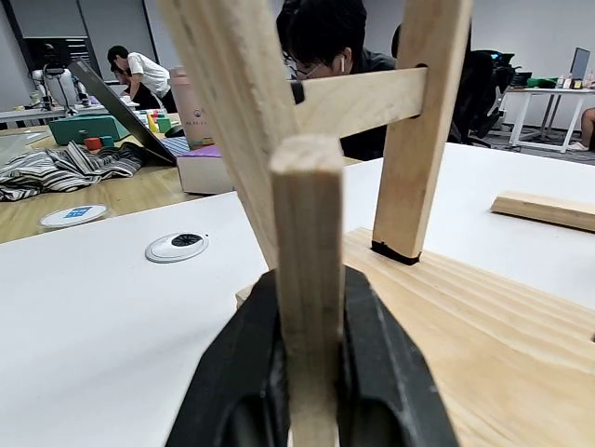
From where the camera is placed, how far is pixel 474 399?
0.107 meters

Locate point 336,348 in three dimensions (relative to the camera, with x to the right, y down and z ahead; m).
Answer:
(0.006, 0.023, 0.062)

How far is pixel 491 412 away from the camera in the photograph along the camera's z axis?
0.103 meters

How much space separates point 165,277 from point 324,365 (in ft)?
0.649

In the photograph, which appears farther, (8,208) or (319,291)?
(8,208)

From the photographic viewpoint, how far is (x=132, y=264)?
239mm

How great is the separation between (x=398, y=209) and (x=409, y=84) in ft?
0.238

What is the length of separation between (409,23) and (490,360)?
17.0cm

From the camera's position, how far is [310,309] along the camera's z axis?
5.8cm

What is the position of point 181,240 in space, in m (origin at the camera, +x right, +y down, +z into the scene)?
(-0.120, -0.004, 0.269)

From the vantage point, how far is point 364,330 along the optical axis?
0.060 metres

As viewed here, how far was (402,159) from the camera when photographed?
0.175m

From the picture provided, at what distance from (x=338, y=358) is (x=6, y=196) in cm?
61.1

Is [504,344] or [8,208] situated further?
[8,208]

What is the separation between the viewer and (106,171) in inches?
20.18

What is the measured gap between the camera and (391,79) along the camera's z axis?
13.7 cm

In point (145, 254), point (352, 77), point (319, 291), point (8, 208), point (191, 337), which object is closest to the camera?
point (319, 291)

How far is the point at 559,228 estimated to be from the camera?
0.913ft

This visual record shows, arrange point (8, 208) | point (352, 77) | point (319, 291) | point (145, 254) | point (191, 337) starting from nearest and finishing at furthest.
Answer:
1. point (319, 291)
2. point (352, 77)
3. point (191, 337)
4. point (145, 254)
5. point (8, 208)

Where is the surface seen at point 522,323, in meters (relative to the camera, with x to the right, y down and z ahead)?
(0.106, 0.038, 0.139)

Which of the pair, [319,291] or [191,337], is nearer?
[319,291]

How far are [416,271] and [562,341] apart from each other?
74 mm

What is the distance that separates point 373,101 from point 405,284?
0.100 metres
